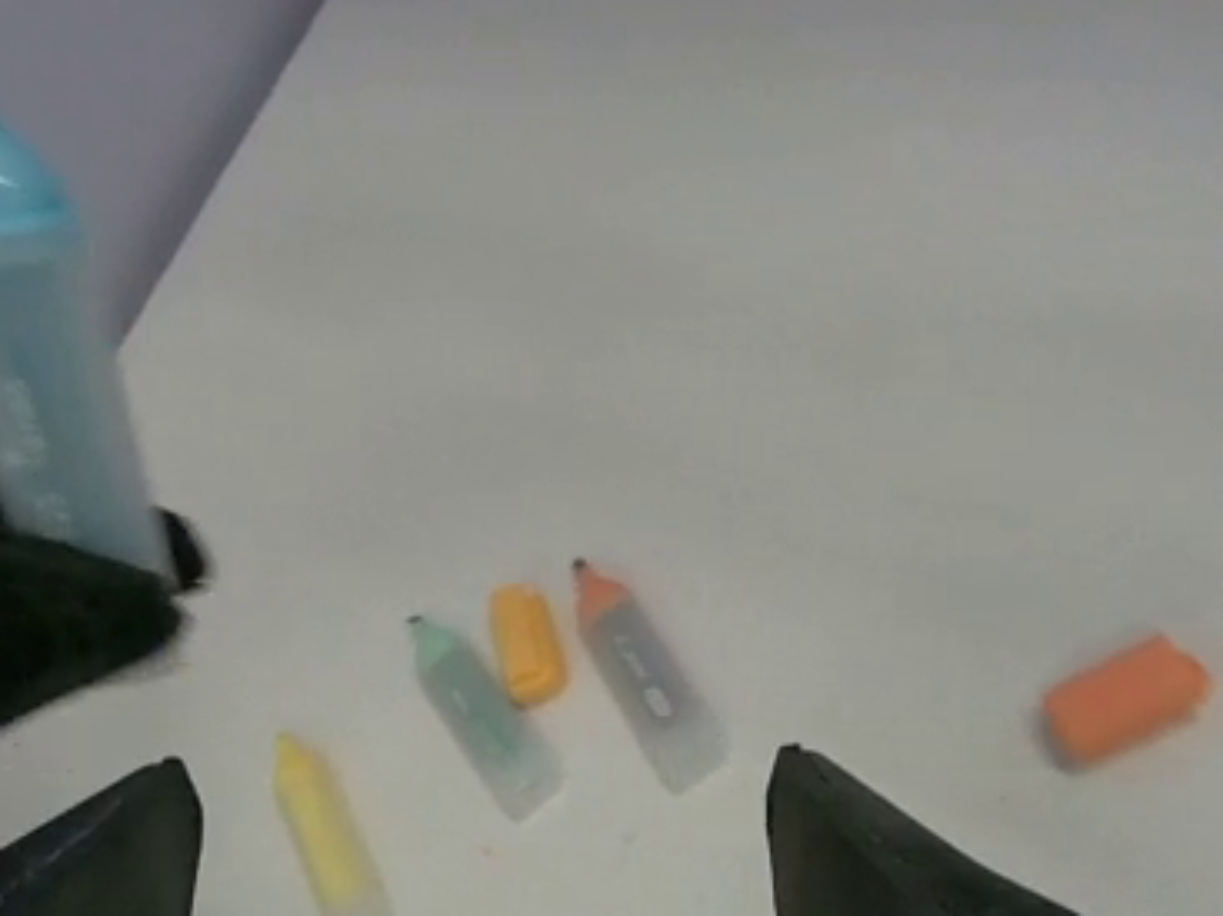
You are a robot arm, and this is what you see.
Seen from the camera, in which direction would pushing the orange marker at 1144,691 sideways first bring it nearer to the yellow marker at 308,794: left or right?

left

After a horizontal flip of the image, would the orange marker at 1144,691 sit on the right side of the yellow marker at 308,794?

no

